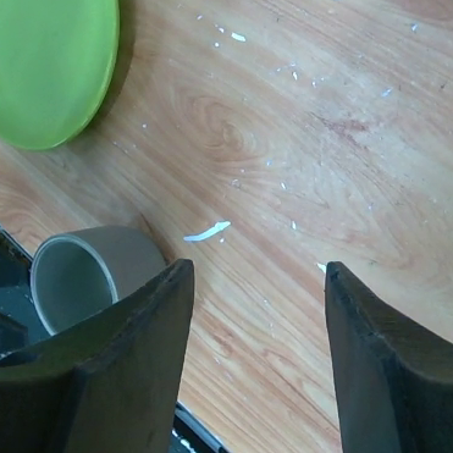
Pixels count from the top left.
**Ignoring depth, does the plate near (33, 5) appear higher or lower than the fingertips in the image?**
Higher.

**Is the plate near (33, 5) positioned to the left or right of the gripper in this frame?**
Left.

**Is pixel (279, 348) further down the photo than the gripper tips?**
Yes.

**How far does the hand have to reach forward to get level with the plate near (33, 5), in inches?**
Approx. 8.1in.

